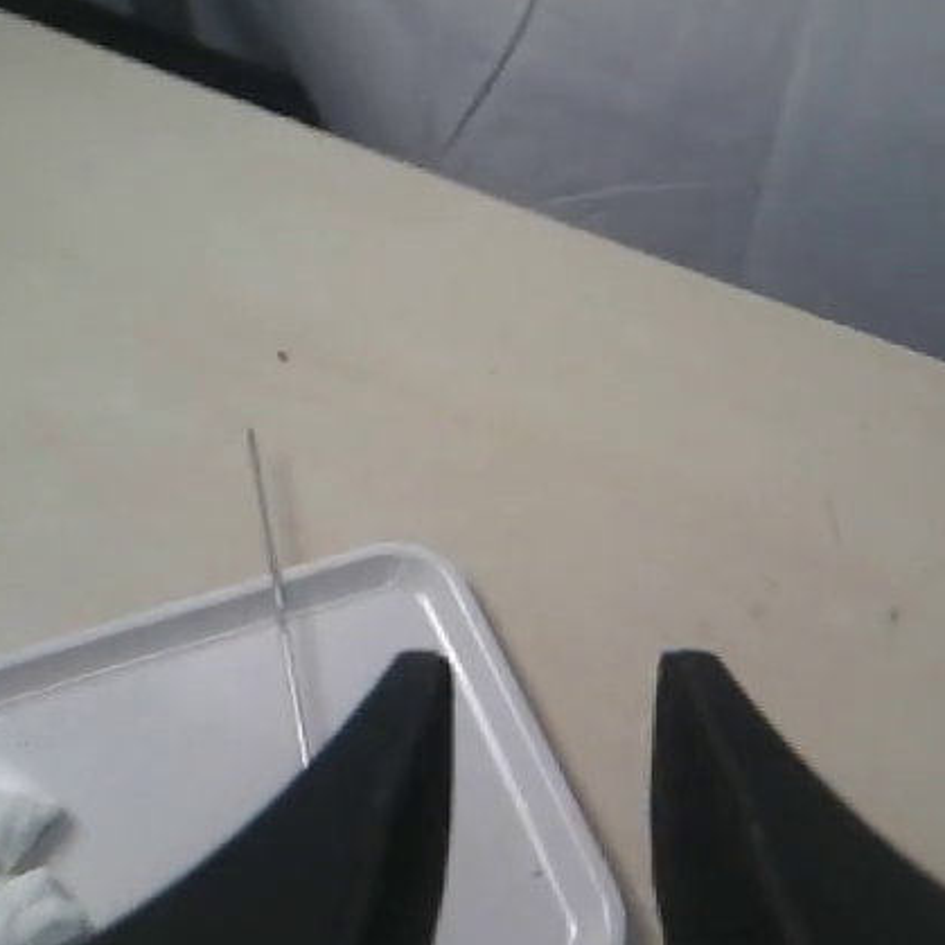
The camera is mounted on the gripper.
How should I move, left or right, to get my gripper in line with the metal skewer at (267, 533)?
Left
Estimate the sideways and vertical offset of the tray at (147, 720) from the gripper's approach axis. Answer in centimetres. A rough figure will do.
15 cm left, 17 cm down
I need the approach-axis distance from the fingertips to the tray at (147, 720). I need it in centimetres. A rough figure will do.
25 cm
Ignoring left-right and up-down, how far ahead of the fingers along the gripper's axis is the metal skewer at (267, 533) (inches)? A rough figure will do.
13 in
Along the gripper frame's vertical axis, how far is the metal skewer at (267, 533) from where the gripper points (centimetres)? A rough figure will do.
13 cm down
